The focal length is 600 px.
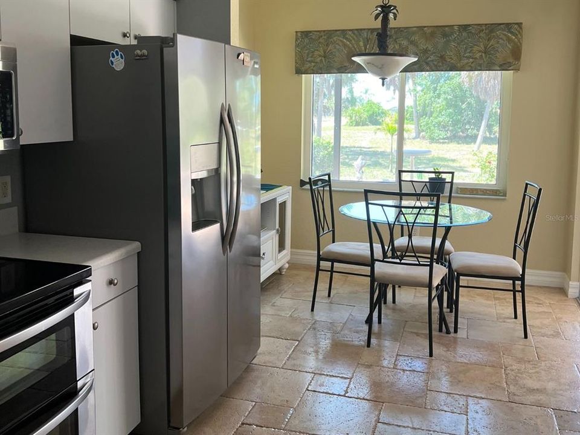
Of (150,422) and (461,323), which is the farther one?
(461,323)

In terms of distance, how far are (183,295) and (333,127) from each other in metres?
3.33

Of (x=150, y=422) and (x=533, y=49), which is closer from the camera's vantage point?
(x=150, y=422)

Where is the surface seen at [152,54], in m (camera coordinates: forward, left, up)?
(2.44, 0.56, 0.66)

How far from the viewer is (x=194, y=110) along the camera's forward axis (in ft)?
8.38

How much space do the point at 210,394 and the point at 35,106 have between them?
1.53 metres

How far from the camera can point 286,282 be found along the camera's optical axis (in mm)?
5137

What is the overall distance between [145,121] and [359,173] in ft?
10.9

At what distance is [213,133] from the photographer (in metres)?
2.73

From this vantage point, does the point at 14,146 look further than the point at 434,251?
No

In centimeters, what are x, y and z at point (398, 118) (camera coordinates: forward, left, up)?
(536, -97, 89)

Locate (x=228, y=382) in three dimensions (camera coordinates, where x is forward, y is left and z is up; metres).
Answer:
(3.06, 0.32, -0.84)

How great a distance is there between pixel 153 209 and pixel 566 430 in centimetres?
214

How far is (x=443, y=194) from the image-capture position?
5.13m

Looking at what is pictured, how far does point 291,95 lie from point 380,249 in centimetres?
189

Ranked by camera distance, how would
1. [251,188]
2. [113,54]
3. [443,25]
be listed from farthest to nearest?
1. [443,25]
2. [251,188]
3. [113,54]

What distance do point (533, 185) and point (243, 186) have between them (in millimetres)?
2127

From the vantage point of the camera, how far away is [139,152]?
99.0 inches

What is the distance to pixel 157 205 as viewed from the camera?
2.53 meters

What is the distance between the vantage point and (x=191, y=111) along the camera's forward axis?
2.52m

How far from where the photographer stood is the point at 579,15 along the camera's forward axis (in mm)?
4711

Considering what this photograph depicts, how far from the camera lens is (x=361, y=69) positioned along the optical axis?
5.22 meters

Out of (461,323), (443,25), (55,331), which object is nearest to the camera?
(55,331)
